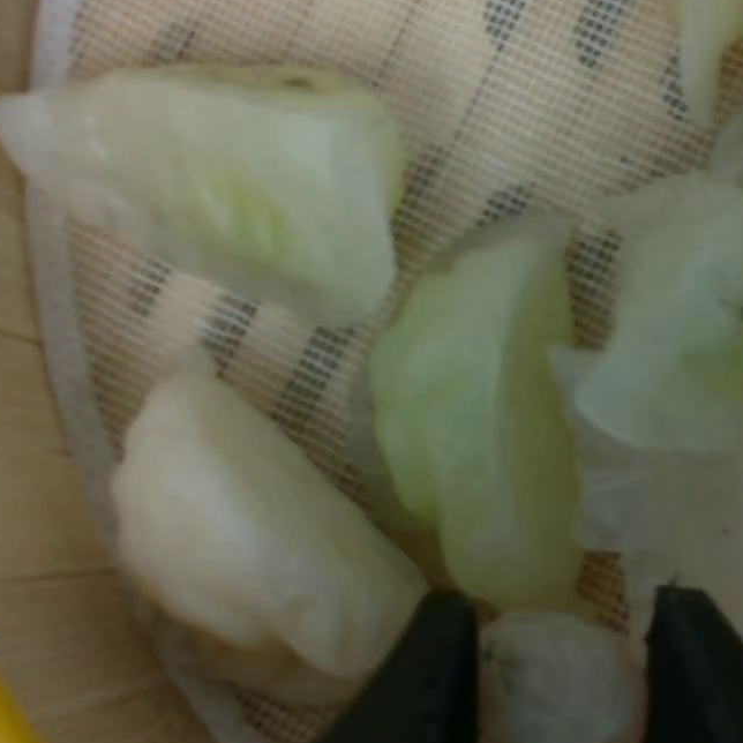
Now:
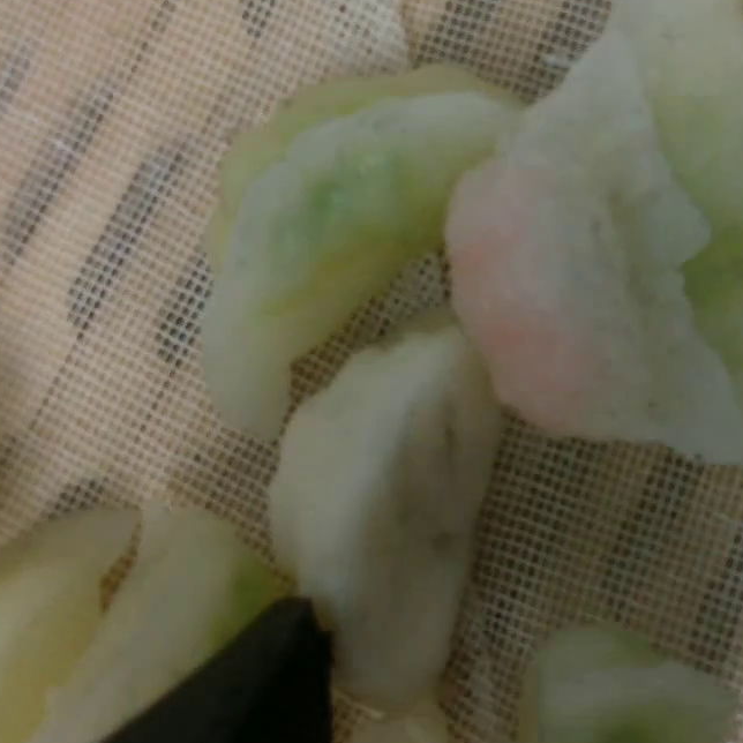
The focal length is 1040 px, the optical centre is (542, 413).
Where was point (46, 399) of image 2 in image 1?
[470, 110]
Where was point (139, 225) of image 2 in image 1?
out of view
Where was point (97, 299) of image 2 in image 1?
[516, 10]
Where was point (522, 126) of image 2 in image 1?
out of view
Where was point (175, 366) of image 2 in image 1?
[598, 70]
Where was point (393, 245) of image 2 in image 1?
out of view
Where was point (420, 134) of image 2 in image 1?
out of view
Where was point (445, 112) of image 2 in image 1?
out of view
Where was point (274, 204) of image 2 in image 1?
out of view
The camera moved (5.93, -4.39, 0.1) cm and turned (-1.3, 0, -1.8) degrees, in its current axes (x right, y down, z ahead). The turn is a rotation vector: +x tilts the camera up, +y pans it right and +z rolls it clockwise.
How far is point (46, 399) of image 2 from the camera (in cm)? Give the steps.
In image 1: (470, 110)
Lens distortion: small
With the camera's turn undone = (470, 110) rotated by (1.3, 0, 1.8) degrees = (479, 82)
Shift in x = 479 - 46 = 433 px
Pixels from centre = 479 - 542 = -63 px
Depth = (focal length * move right - pixels from centre * move ahead) / shift = (1040 * 5.93 - (-63) * 0.1) / 433 = (6167.2 - (-6.3)) / 433 = 6173.5 / 433 = 14.3 cm
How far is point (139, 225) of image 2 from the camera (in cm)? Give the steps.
In image 1: out of view, so can't triangulate
Depth by eye: about 14.4 cm
